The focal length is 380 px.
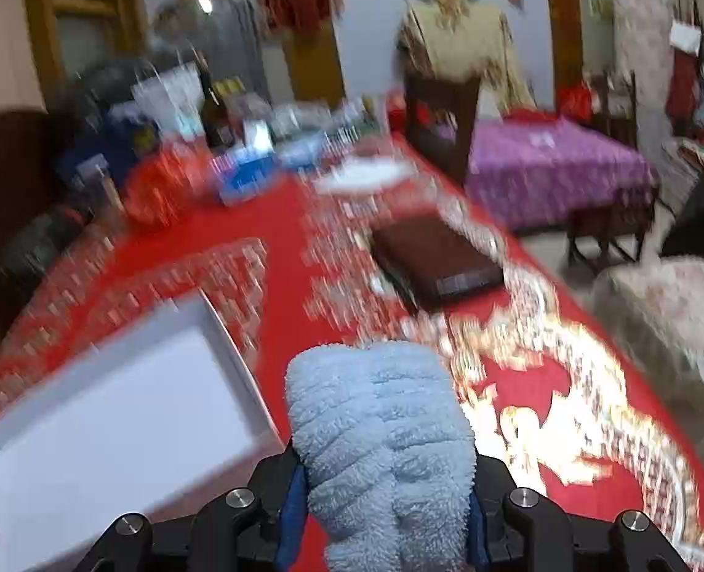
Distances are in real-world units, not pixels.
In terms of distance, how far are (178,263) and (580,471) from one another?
545 millimetres

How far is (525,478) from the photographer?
18.8 cm

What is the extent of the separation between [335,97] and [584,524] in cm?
287.3

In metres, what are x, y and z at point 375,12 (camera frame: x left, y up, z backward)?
(-0.130, 1.997, -2.222)

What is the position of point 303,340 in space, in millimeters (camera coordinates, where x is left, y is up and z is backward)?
(43, -48, -330)

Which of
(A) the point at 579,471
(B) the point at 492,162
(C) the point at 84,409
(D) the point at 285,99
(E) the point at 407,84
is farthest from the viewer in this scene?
(D) the point at 285,99

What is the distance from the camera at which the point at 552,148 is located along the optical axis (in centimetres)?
176.5

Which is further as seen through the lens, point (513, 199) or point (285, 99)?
point (285, 99)

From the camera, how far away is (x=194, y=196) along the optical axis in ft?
2.307

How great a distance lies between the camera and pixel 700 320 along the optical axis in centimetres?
58.0

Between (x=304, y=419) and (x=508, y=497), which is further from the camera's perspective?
(x=304, y=419)

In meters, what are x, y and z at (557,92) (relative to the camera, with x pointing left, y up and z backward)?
(-1.726, 1.742, -2.644)

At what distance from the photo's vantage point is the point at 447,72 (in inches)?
96.35

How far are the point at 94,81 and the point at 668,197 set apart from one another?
318.7cm

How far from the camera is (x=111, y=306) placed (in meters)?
0.468

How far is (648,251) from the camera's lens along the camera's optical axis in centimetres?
153.7

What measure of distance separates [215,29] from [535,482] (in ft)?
6.931

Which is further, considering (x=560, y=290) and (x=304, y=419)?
(x=560, y=290)

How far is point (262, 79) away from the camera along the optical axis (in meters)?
1.796

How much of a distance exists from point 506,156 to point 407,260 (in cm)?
160.1

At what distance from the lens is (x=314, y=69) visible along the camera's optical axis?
240.8cm

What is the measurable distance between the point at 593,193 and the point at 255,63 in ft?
6.241

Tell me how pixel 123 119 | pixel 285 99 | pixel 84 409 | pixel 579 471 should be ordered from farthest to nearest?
1. pixel 285 99
2. pixel 123 119
3. pixel 84 409
4. pixel 579 471
